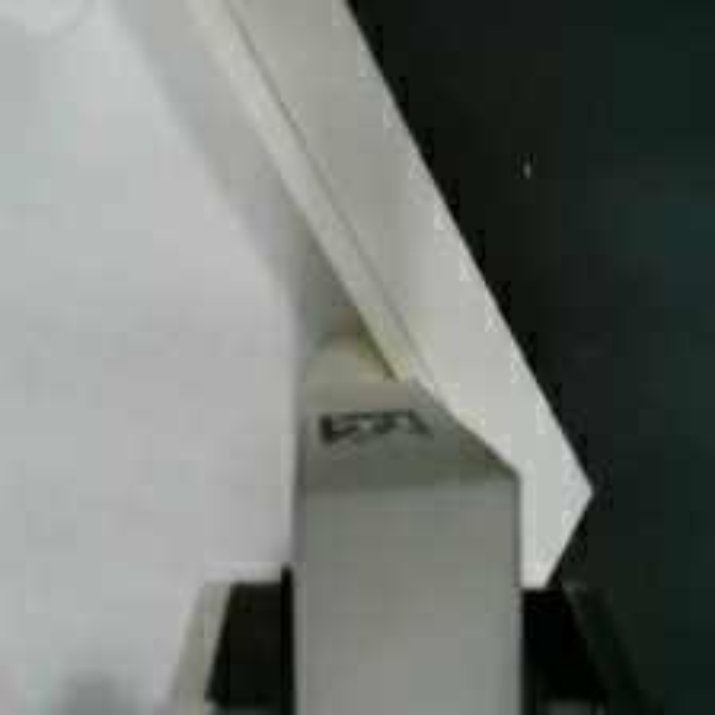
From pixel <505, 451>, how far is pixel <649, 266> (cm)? roughly 7.3 centimeters
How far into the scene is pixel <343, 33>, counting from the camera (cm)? roughly 11.9 centimeters
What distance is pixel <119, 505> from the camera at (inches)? roughly 6.0 inches
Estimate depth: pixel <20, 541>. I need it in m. roughly 0.150 meters
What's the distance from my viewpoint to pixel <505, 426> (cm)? roughly 14.0 centimeters
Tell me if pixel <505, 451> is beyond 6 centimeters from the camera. yes
